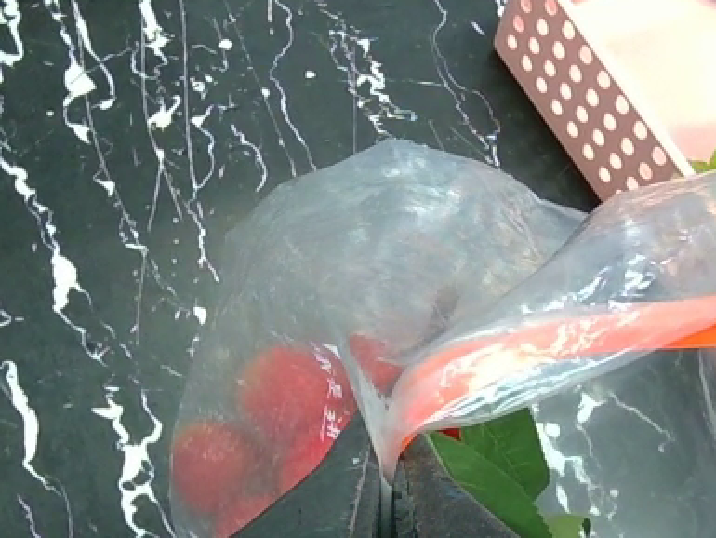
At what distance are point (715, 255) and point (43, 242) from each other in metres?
0.319

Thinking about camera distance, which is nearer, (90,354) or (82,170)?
(90,354)

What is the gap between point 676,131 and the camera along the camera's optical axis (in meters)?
0.415

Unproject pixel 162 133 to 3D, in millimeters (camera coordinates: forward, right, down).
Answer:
(392, -101, -70)

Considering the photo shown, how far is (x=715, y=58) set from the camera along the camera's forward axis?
0.434 metres

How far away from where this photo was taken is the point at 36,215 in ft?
1.220

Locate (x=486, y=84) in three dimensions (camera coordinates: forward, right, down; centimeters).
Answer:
(41.8, 7.3, -10.3)

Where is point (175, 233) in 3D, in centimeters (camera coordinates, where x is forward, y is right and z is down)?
(37.4, -9.1, -1.7)

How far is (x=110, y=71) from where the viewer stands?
402mm

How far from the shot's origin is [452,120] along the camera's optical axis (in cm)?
40.9

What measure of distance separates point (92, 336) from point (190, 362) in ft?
0.159

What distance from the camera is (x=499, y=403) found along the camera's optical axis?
12.6 cm

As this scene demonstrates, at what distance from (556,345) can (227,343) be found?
23.5 centimetres

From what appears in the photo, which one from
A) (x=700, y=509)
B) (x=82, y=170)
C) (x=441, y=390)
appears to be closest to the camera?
(x=441, y=390)

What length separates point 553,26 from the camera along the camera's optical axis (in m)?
0.355

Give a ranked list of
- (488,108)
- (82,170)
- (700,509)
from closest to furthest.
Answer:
(700,509) → (82,170) → (488,108)

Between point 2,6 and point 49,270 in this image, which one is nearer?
point 49,270

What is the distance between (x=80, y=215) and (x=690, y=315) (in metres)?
0.316

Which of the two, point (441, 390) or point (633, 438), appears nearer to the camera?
point (441, 390)

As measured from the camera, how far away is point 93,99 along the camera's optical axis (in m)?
0.396

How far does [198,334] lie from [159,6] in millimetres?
187

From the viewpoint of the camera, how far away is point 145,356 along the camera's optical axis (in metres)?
0.352

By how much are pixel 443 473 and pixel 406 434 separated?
0.53 inches
